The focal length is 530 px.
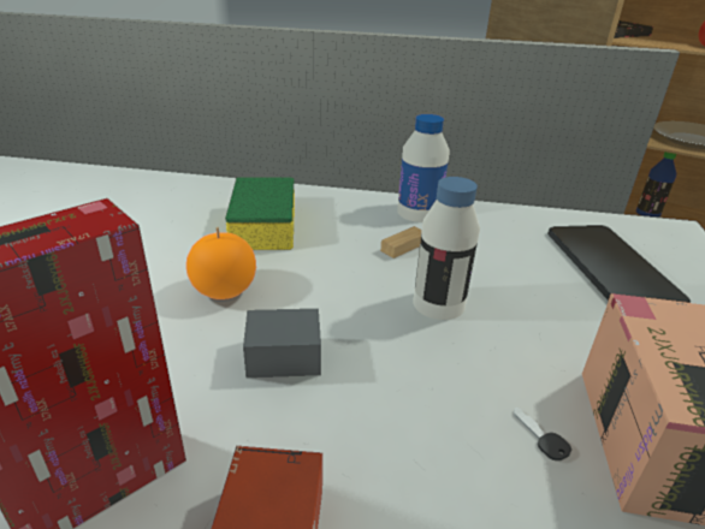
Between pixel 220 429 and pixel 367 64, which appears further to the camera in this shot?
pixel 367 64

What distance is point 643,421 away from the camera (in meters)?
0.299

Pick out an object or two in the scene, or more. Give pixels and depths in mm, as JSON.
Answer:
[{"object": "block", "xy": [282, 343], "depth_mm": 380}, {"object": "bottle", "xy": [422, 167], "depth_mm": 579}, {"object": "key", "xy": [545, 440], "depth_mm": 351}]

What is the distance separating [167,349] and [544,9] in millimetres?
1215

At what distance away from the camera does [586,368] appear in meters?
0.400

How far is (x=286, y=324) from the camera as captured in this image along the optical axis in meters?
0.399

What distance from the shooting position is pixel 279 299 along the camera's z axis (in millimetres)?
476

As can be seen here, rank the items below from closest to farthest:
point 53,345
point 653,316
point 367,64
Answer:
point 53,345 → point 653,316 → point 367,64

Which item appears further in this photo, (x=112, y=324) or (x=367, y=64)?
(x=367, y=64)

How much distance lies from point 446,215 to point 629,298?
0.459 feet

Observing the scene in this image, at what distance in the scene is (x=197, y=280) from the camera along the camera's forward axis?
445 mm

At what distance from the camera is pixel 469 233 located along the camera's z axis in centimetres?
41.9

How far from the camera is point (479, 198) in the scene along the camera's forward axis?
0.920 m

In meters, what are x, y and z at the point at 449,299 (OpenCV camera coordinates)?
(0.082, 0.030, 0.449)

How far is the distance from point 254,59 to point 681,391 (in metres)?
0.765

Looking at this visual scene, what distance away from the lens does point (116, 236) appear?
0.234 meters

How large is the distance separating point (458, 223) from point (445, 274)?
0.046 metres

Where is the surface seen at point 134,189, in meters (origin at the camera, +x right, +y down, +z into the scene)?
(-0.274, -0.094, 0.661)
